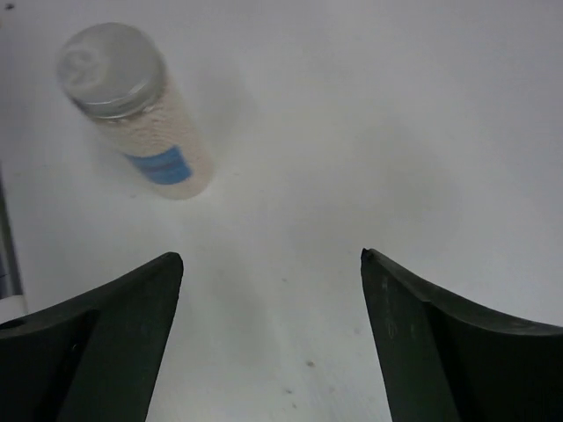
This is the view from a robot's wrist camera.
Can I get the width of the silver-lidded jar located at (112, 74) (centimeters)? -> About 5.5 cm.
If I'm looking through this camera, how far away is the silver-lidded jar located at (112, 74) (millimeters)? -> About 190 mm.
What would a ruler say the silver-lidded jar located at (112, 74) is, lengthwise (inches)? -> About 5.8 in.
